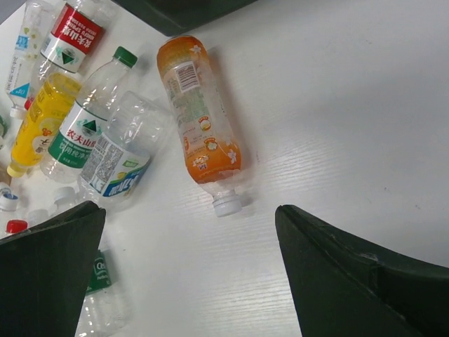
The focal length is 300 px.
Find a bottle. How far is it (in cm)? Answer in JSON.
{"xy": [70, 147], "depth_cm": 44.6}
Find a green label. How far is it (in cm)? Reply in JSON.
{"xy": [99, 282], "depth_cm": 43.1}
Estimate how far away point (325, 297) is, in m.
0.093
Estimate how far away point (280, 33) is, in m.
0.365
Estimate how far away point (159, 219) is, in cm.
42.6
